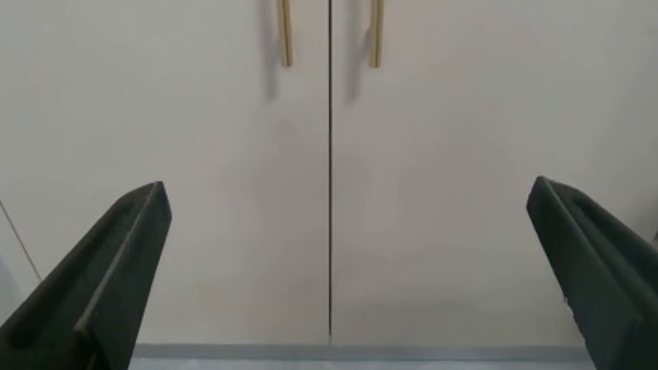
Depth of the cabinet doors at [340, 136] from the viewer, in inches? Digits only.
21.0
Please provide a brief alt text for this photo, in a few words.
Closed pale cabinet doors before a gripper
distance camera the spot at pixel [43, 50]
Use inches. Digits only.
18.9
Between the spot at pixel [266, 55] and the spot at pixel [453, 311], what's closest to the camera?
spot at pixel [266, 55]
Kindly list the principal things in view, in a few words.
Two pale doors, two gold-coloured handles, dark gripper fingers
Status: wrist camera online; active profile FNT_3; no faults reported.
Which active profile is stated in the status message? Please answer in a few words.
FNT_3
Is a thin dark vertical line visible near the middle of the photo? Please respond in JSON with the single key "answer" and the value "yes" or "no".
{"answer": "yes"}
